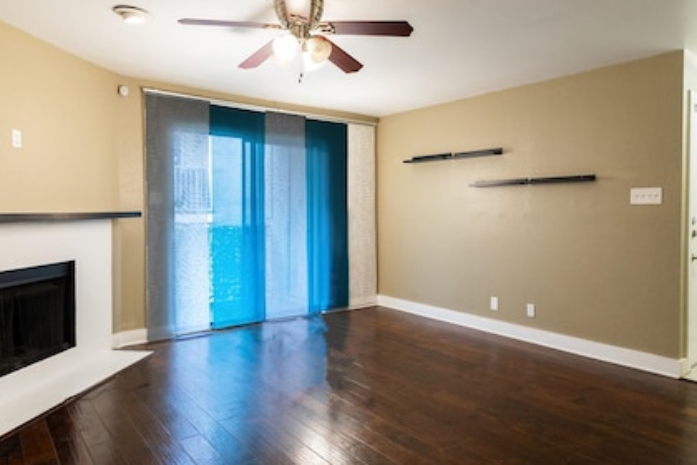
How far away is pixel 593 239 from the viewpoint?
3774mm

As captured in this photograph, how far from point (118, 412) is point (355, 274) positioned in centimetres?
342

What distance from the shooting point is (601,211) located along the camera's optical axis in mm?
3710

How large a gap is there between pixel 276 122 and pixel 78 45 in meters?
2.03

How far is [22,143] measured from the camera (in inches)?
122

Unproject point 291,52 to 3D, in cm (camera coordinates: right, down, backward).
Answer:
(-31, -97, -236)

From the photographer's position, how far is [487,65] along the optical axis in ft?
12.0

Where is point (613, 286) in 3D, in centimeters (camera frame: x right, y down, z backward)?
(223, 45, -366)

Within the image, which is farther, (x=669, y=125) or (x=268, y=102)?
(x=268, y=102)

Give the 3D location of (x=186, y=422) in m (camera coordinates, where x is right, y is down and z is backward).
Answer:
(-0.97, 1.14, -2.68)

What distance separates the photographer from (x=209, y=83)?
4.27 metres

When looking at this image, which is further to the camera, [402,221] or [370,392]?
[402,221]

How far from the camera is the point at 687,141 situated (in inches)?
130

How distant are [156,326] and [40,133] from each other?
1.96 metres

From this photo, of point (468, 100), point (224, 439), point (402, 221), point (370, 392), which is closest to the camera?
point (224, 439)

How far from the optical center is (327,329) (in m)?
4.72

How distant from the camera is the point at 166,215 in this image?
4.26 metres

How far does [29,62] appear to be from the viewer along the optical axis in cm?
313

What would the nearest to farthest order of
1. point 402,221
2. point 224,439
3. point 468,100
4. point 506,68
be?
point 224,439 → point 506,68 → point 468,100 → point 402,221

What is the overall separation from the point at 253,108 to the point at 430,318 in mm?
3146

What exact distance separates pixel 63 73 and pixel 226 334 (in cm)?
270

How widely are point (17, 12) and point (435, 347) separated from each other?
401 centimetres

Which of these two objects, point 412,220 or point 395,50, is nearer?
point 395,50
